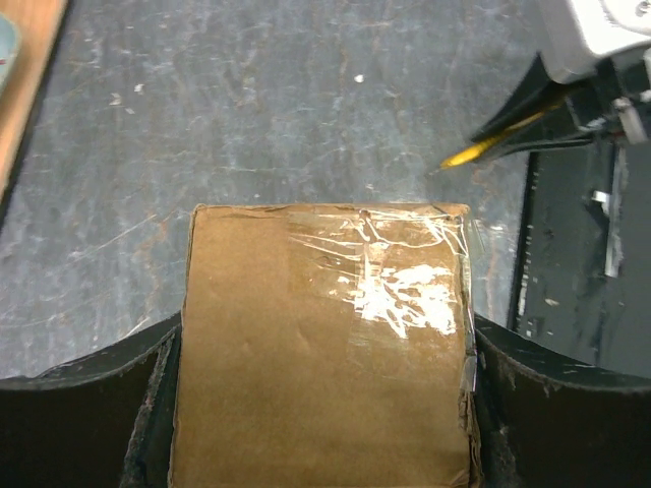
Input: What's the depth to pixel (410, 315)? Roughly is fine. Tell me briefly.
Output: Around 10 cm.
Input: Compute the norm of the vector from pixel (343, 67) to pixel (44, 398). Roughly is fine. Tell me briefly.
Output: roughly 35 cm
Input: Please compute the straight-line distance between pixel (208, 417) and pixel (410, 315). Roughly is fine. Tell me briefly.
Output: Just about 6 cm.
